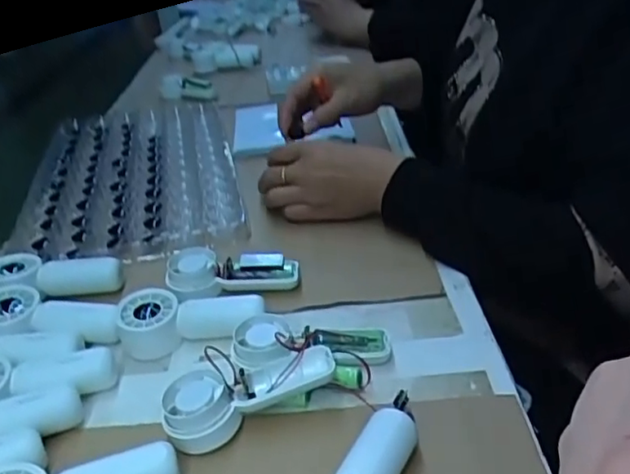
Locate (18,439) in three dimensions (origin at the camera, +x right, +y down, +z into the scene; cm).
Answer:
(-17.5, 11.9, 35.5)

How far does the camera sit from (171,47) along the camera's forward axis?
1216 mm

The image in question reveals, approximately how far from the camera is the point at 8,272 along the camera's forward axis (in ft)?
1.65

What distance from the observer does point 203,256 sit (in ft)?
1.68

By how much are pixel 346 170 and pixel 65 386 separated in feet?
0.98

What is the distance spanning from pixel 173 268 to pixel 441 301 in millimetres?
220

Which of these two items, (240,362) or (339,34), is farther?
(339,34)

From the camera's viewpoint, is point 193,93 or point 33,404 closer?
point 33,404

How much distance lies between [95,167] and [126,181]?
68mm

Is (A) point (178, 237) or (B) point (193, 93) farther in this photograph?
(B) point (193, 93)

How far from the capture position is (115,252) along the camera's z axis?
0.56m

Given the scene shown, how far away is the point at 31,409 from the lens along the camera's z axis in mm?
379

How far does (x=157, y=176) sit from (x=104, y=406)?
1.080 feet

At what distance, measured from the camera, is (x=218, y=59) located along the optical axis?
109.8 centimetres

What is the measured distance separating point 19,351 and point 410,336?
28.0 centimetres

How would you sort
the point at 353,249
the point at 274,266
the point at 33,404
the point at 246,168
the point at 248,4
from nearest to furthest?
1. the point at 33,404
2. the point at 274,266
3. the point at 353,249
4. the point at 246,168
5. the point at 248,4

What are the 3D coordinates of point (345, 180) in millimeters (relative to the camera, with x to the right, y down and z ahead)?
(29, -53, 561)

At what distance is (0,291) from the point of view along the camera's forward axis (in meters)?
0.48

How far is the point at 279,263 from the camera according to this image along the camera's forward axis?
0.50 m

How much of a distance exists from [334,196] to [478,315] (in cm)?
18.1

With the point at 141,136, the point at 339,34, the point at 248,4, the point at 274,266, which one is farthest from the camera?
the point at 248,4

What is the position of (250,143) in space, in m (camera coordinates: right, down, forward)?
(-0.077, -0.112, 0.721)

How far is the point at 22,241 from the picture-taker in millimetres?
596
